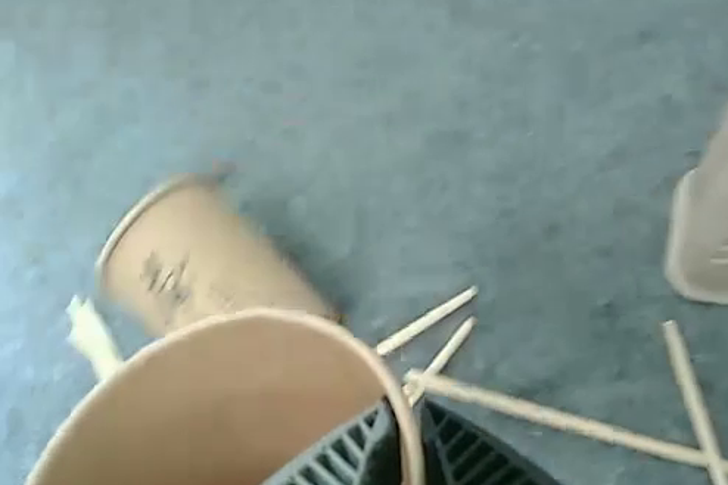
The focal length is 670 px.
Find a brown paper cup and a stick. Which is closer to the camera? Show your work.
Brown paper cup: pixel (182, 263), depth ≈ 27.3 cm
Stick: pixel (439, 385), depth ≈ 30.9 cm
Comparison: 27.3 < 30.9
Closer: brown paper cup
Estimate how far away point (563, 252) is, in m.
0.326
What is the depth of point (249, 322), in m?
0.156
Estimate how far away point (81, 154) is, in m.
0.365
